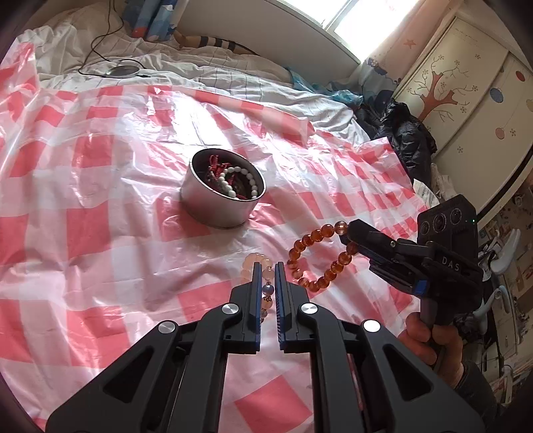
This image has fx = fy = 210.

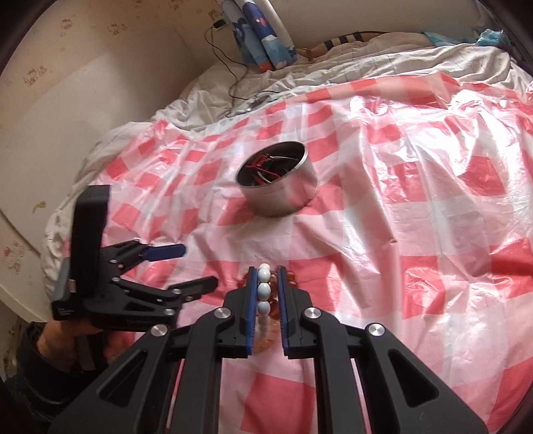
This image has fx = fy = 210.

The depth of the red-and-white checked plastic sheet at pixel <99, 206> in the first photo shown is 164 millimetres.
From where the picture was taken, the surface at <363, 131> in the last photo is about 237 millimetres away.
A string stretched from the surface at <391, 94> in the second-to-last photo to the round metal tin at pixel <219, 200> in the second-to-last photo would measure 1470 millimetres.
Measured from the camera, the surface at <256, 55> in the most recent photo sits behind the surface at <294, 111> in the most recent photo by 270 millimetres.
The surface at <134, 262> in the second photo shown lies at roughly 198 millimetres from the camera.
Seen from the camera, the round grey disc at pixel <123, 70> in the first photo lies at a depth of 348 millimetres.
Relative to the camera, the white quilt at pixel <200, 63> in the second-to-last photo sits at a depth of 568 millimetres.
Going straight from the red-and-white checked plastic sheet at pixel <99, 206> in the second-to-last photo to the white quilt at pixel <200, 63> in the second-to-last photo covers 685 millimetres.
